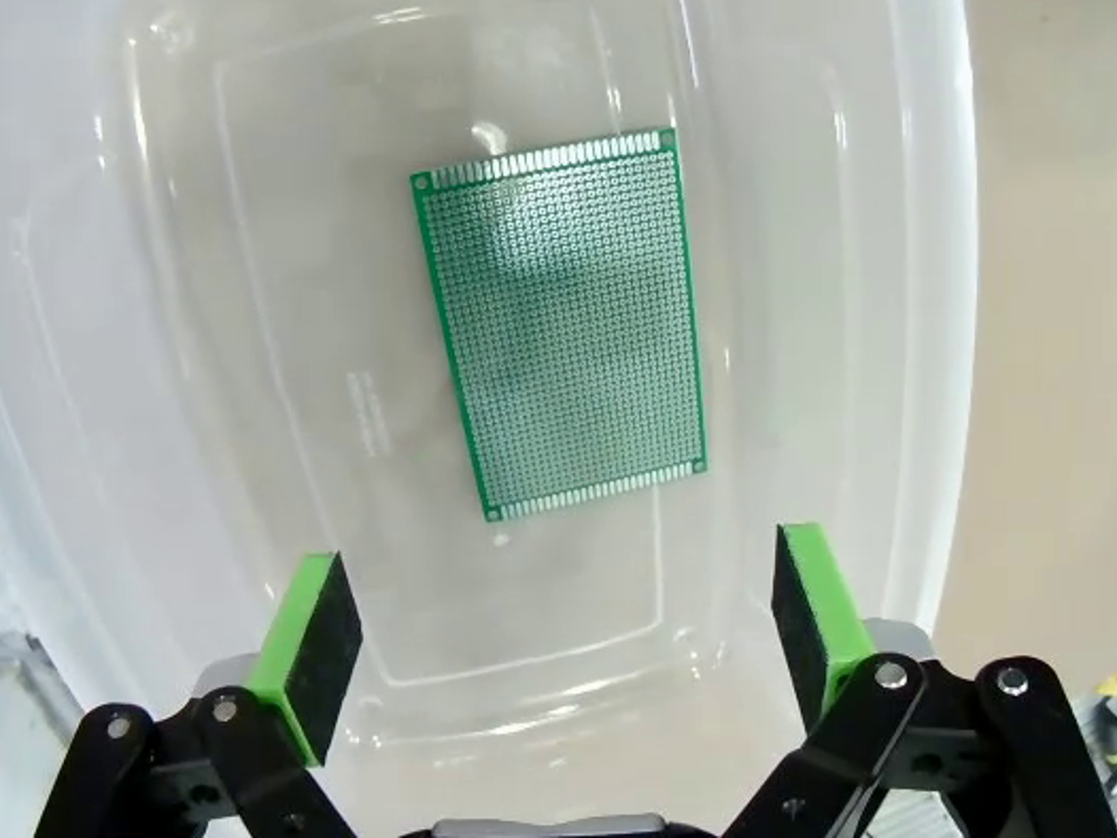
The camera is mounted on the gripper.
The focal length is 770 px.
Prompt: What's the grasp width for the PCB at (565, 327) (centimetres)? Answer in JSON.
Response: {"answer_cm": 8.0}

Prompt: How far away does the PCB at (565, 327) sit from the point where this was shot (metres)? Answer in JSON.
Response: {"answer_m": 0.242}

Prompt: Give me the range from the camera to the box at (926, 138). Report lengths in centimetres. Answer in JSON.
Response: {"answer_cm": 14.0}

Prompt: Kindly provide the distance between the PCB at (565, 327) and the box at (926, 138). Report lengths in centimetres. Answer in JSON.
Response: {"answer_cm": 12.9}

